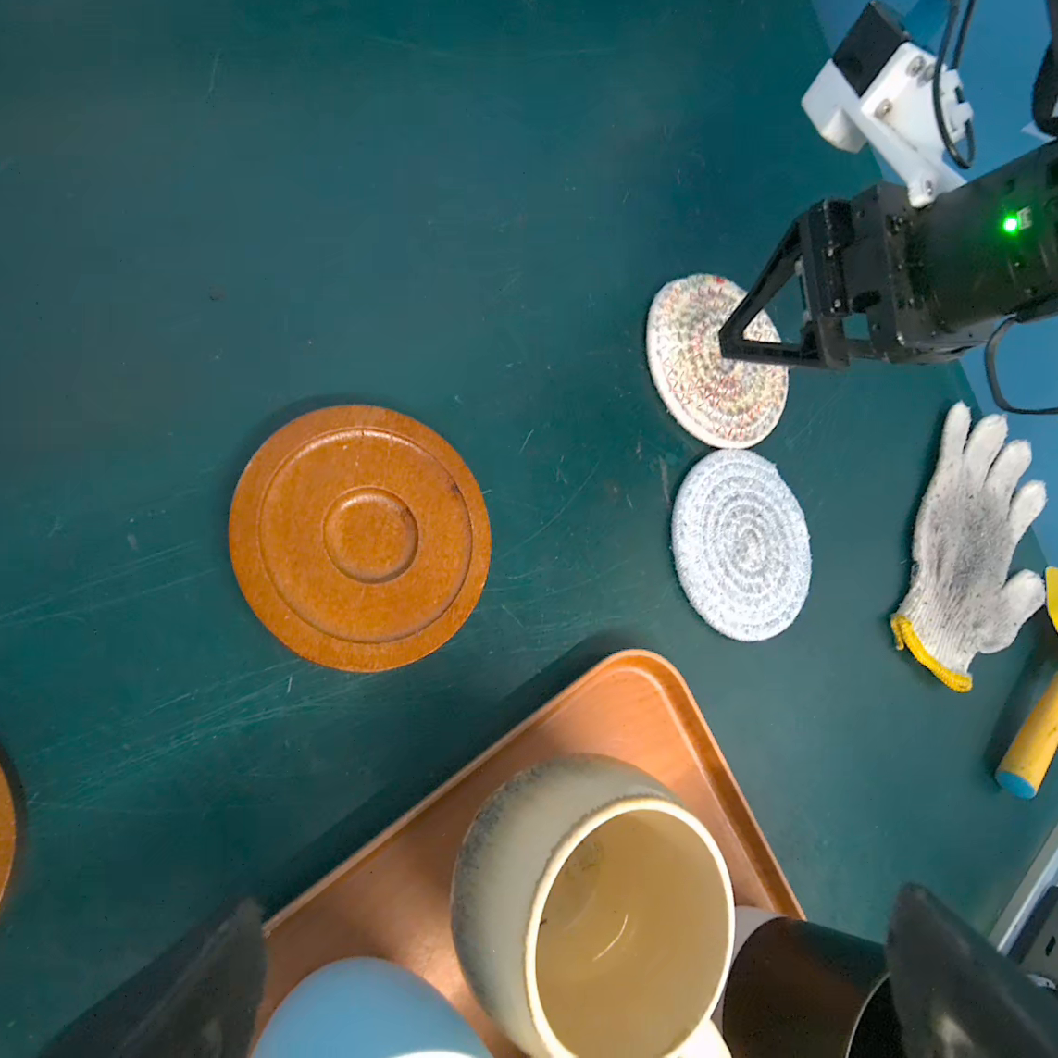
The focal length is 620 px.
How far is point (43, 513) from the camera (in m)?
0.226
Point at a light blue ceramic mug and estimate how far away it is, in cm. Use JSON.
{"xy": [360, 1009], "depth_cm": 19.4}
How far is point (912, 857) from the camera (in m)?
0.408
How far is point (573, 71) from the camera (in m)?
0.365
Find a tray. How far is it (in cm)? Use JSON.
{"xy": [626, 713], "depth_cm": 32.2}
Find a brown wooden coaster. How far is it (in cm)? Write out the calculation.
Position in the image: (360, 542)
Opposite edges: (269, 628), (451, 447)
Size in pixels = sqrt((451 - 269)**2 + (628 - 447)**2) = 257 px
Physical size ~ 10.5 cm
Depth = focal length * physical size / size in pixels = 620 * 10.5 / 257 = 25.3 cm
